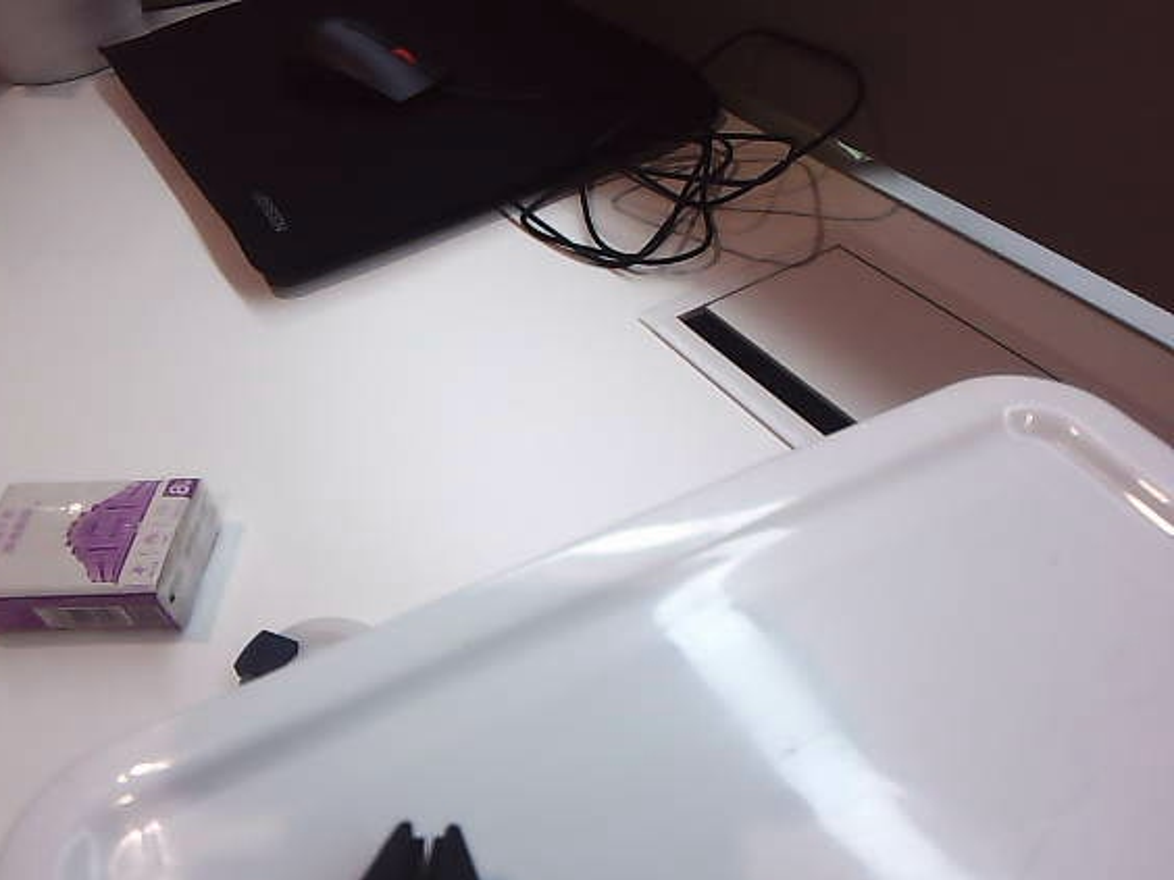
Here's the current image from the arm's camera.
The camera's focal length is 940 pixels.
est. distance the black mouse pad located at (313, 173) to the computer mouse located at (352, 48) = 0.104 m
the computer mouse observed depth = 0.565 m
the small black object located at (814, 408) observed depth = 0.390 m
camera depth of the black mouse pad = 0.515 m
